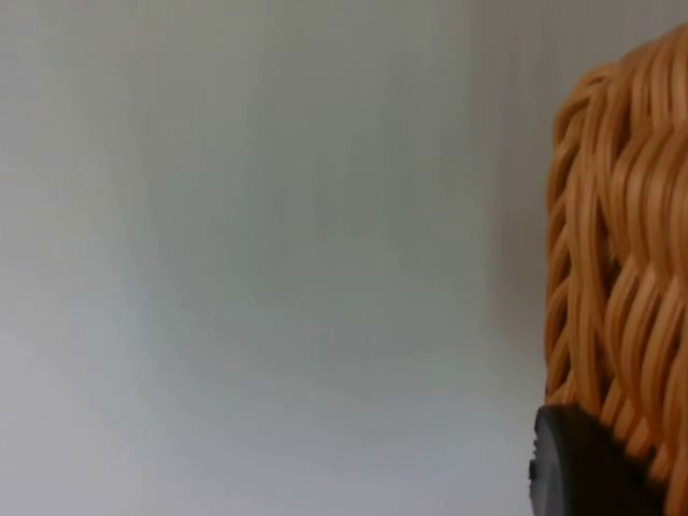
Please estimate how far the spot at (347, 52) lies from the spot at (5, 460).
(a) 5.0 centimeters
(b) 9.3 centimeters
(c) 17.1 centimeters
(c)
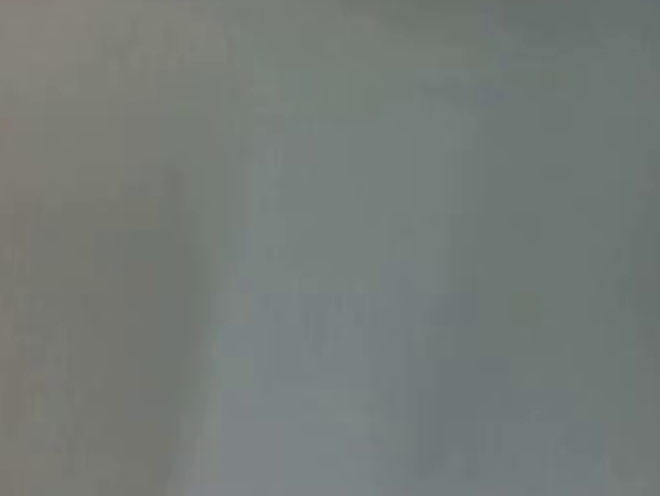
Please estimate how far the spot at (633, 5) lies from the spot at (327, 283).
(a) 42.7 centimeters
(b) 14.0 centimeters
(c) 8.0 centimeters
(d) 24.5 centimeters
(b)
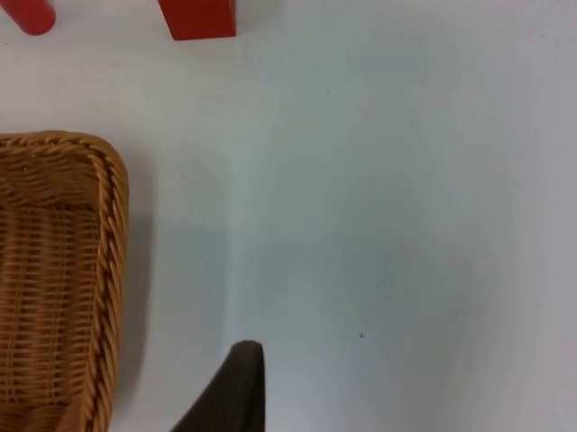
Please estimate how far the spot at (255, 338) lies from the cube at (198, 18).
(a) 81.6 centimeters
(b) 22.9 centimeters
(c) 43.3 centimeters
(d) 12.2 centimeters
(b)
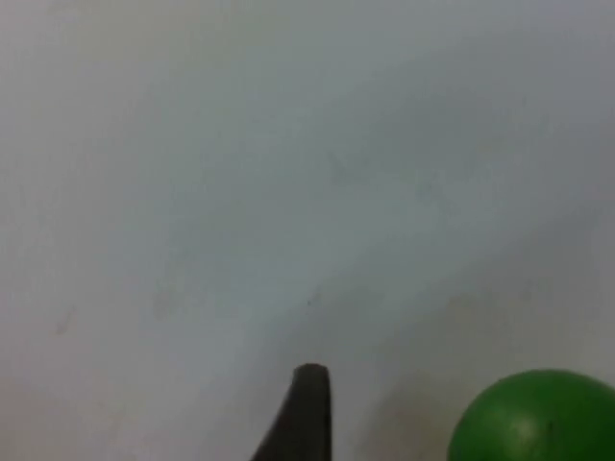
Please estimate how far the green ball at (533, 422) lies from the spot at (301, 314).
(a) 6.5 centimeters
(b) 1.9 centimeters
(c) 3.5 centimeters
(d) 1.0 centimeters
(a)
